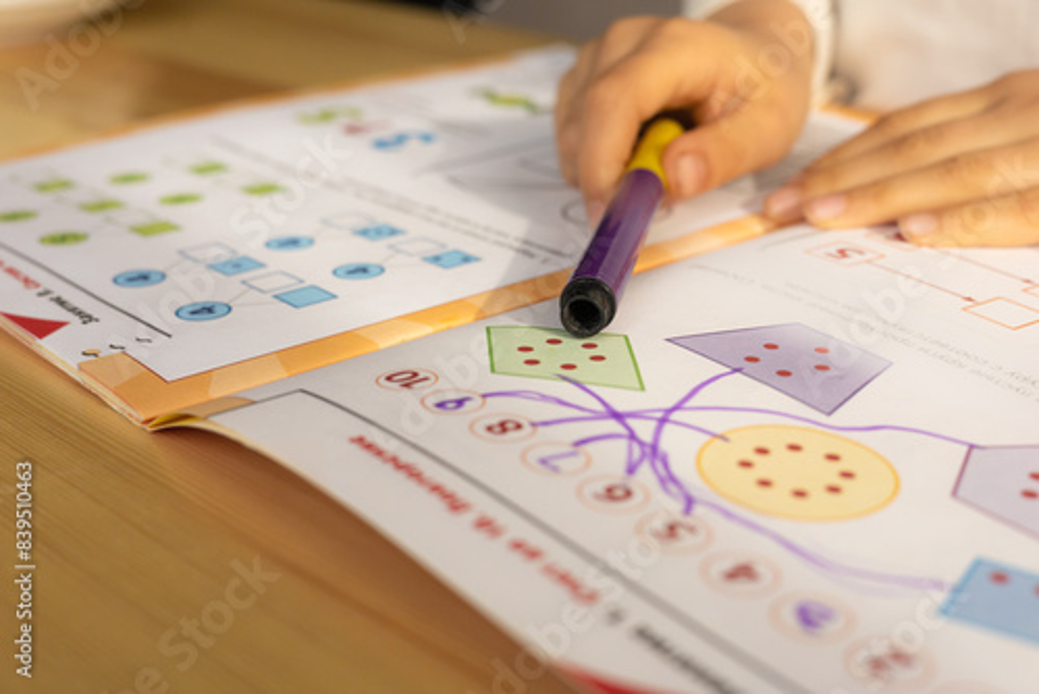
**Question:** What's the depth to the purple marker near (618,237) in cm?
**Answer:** 34.7

